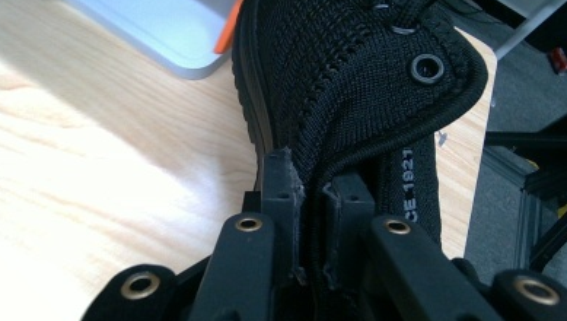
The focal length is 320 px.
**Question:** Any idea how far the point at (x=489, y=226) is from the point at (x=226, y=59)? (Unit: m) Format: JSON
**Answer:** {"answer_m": 1.131}

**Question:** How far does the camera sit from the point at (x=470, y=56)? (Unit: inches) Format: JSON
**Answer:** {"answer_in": 3.5}

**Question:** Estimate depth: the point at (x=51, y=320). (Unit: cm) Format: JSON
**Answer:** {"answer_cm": 15.6}

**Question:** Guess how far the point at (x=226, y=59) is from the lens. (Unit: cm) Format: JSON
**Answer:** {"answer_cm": 26.1}

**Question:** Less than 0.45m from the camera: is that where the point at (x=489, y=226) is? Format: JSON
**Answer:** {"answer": false}

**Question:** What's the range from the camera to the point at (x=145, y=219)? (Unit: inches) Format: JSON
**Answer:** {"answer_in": 7.5}

